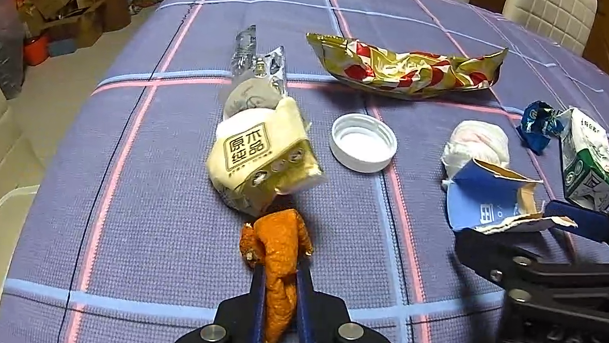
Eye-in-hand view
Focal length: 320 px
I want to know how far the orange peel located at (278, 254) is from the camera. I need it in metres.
0.107 metres
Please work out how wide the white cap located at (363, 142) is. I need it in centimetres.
4.0 centimetres
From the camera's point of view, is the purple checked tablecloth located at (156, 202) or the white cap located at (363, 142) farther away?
the white cap
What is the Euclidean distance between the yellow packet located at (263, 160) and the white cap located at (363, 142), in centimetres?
7.6 centimetres
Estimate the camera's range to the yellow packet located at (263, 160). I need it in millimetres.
136 millimetres
